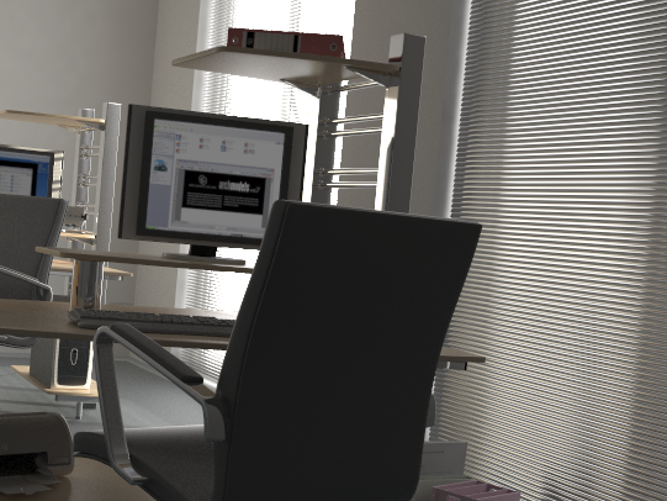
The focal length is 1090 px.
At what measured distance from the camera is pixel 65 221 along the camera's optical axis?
552 cm

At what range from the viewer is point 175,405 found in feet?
19.3

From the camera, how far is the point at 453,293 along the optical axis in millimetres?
2125

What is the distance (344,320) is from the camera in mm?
1965

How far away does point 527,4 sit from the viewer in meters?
4.08

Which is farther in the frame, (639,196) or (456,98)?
(456,98)

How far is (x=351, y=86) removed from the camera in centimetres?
333

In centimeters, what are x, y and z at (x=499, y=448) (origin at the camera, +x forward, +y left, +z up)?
(401, -61, -72)

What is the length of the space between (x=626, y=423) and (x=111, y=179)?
3033mm

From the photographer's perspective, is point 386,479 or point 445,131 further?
point 445,131

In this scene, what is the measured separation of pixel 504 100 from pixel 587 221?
0.67 metres

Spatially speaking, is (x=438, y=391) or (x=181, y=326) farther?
(x=438, y=391)

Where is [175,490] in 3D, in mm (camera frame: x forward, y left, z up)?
(1988, 291, -442)

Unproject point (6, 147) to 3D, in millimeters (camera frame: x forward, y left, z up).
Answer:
(5504, 1662, 524)

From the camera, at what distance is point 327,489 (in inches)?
79.6

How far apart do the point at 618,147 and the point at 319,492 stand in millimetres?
2009

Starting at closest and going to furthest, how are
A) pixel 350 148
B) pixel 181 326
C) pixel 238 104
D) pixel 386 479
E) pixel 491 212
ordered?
1. pixel 386 479
2. pixel 181 326
3. pixel 491 212
4. pixel 350 148
5. pixel 238 104

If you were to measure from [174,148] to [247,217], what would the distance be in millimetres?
284

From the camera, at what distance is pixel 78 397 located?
521 cm

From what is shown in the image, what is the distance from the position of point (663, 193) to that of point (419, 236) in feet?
5.41

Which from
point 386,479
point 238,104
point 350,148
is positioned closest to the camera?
point 386,479

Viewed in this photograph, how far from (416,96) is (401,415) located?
1.20 m

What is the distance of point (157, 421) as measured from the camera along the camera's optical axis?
5367 mm
